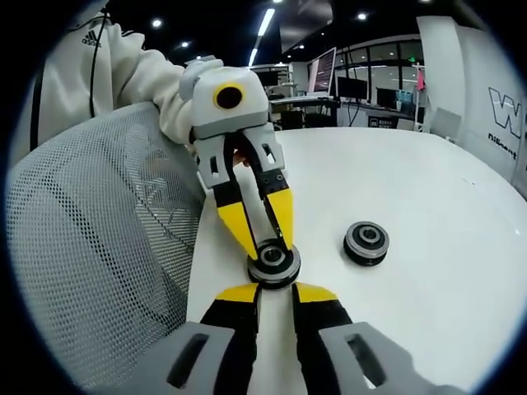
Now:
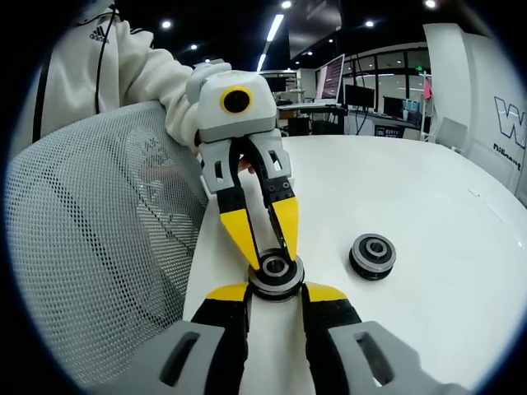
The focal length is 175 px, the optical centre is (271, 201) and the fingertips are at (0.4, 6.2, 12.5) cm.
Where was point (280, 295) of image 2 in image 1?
[278, 283]
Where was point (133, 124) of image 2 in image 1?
[128, 126]
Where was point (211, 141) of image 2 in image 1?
[205, 138]
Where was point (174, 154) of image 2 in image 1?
[170, 153]
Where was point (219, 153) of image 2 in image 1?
[214, 148]
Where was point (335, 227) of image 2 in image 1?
[329, 216]
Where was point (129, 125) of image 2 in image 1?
[124, 127]
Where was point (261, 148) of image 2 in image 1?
[254, 142]
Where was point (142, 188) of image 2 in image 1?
[140, 188]
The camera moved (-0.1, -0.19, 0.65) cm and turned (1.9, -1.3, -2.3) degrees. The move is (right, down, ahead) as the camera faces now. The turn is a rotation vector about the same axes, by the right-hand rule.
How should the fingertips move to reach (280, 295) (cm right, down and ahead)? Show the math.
Same point in image 1: (278, 283)
Lens distortion: small
Without the rotation = (278, 283) rotated by (-1.9, 1.3, 2.3) degrees = (279, 291)
Parallax in y = 291 - 295 = -4 px, too small to triangulate
Depth by eye ≈ 10.9 cm
Right of the camera ≈ 0.6 cm
Down from the camera ≈ 6.5 cm
From the fingertips = (right, down, depth) - fingertips = (0.6, 6.5, 10.9) - (0.4, 6.2, 12.5) = (0.2, 0.3, -1.6) cm
Would closing now pinch that exact spot? yes
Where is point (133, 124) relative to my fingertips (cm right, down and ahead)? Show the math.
Same point in image 1: (128, 126)
Lens distortion: too large to triangulate
Depth by eye ≈ 15.9 cm
Right of the camera ≈ -18.0 cm
Down from the camera ≈ -10.2 cm
From the fingertips = (right, down, depth) - fingertips = (-18.0, -10.2, 15.9) - (0.4, 6.2, 12.5) = (-18.4, -16.4, 3.4) cm
Would closing now pinch that exact spot? no
